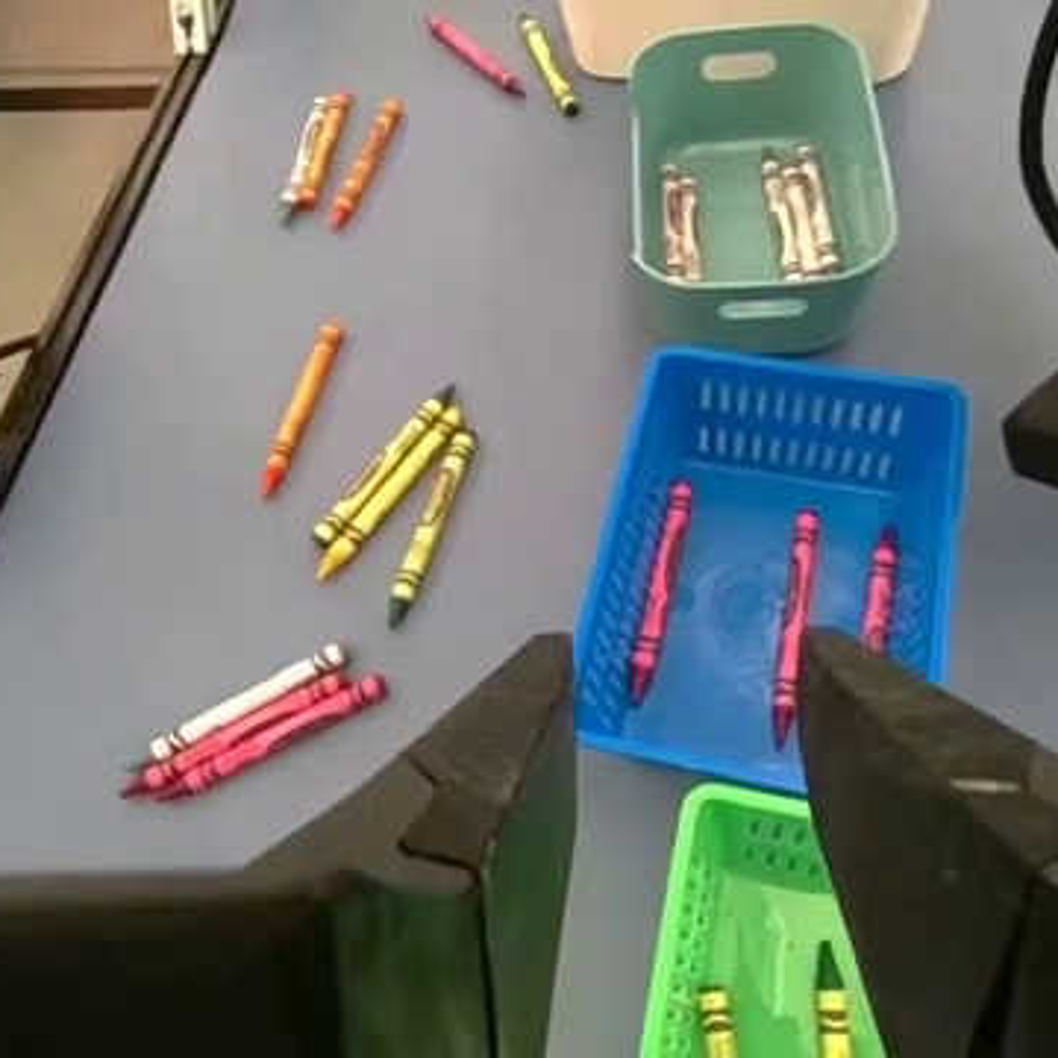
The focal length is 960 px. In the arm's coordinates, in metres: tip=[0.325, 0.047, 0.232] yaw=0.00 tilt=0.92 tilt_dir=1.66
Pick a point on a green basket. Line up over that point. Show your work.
Green basket: at (750, 909)
Where the gripper would land: (707, 953)
Error right in the image: about 0.015 m
Error up in the image: about 0.015 m
Image right, in the arm's axes = (cos(yaw), sin(yaw)) = (cos(0.00), sin(0.00)) = (1.000, 0.000)
Image up, in the arm's axes = (-sin(yaw), cos(yaw)) = (0.000, 1.000)
Move = error right * image right + error up * image up = 0.015 * (1.000, 0.000) + 0.015 * (0.000, 1.000) = (0.015, 0.015) m
New position = tip + move = (0.325, 0.047) + (0.015, 0.015) = (0.340, 0.062) m
Distance to move = sqrt(0.015^2 + 0.015^2) = 0.021 m
Lined up already (within 0.02 m)? 0.021 >= 0.02, so no
